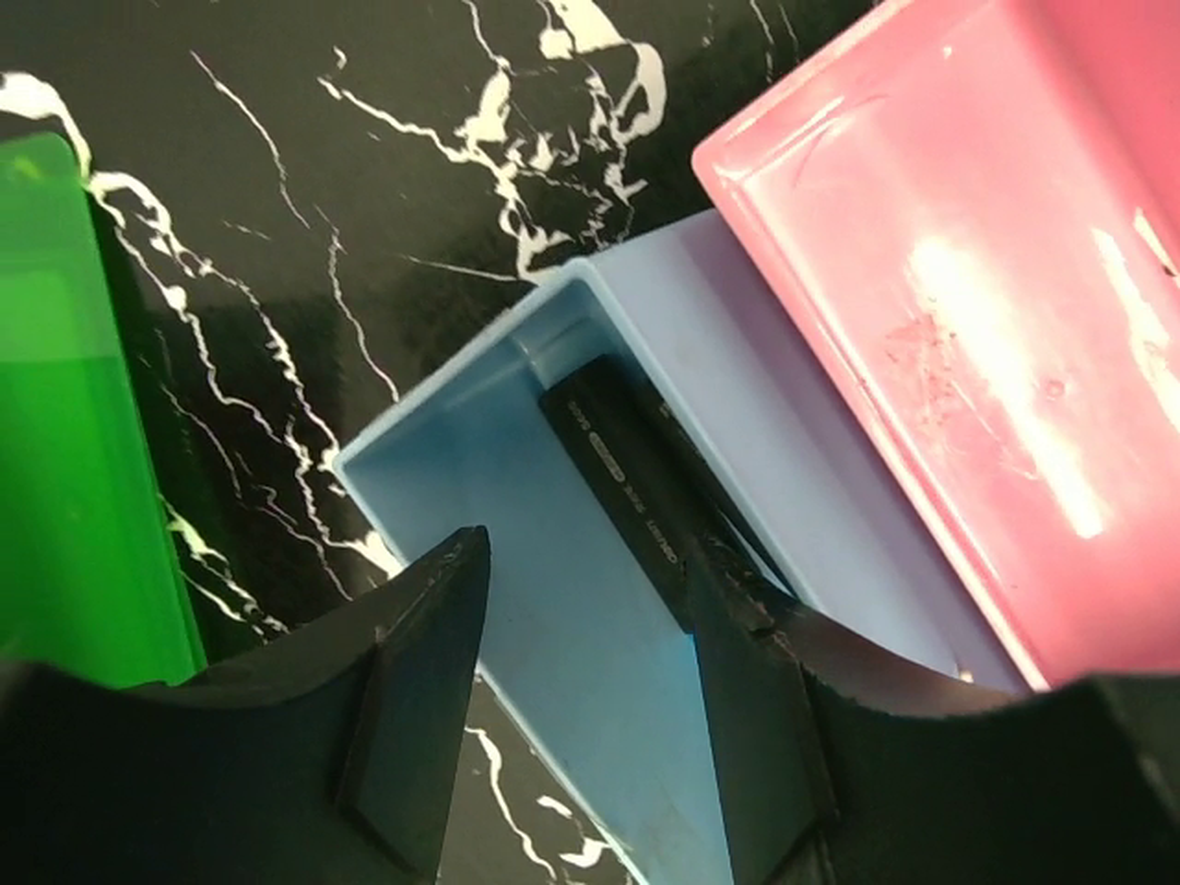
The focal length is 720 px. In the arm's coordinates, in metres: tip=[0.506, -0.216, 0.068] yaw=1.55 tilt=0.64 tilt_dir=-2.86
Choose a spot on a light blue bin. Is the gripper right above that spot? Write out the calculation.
Light blue bin: pixel (587, 659)
Going straight down, the gripper lands at: (623, 479)
Gap right in the image ≈ -0.006 m
Gap up in the image ≈ -0.047 m
Image right, in the arm's axes = (cos(yaw), sin(yaw)) = (cos(1.55), sin(1.55)) = (0.021, 1.000)
Image up, in the arm's axes = (-sin(yaw), cos(yaw)) = (-1.000, 0.021)
Move = gap right × image right + gap up × image up = -0.006 × (0.021, 1.000) + (-0.047) × (-1.000, 0.021) = (0.047, -0.007) m
Goal = tip + move = (0.506, -0.216) + (0.047, -0.007) = (0.553, -0.223) m
Distance to move = √(0.047² + (-0.007)²) = 0.048 m
Lined up (within 0.02 m)? 0.048 ≥ 0.02, so no
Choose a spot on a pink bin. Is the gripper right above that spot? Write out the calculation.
Pink bin: pixel (952, 194)
Going straight down, the gripper lands at: (623, 479)
Gap right in the image ≈ 0.073 m
Gap up in the image ≈ 0.073 m
Image right, in the arm's axes = (cos(yaw), sin(yaw)) = (cos(1.55), sin(1.55)) = (0.021, 1.000)
Image up, in the arm's axes = (-sin(yaw), cos(yaw)) = (-1.000, 0.021)
Move = gap right × image right + gap up × image up = 0.073 × (0.021, 1.000) + 0.073 × (-1.000, 0.021) = (-0.071, 0.075) m
Goal = tip + move = (0.506, -0.216) + (-0.071, 0.075) = (0.435, -0.141) m
Distance to move = √((-0.071)² + 0.075²) = 0.103 m
Lined up (within 0.02 m)? 0.103 ≥ 0.02, so no
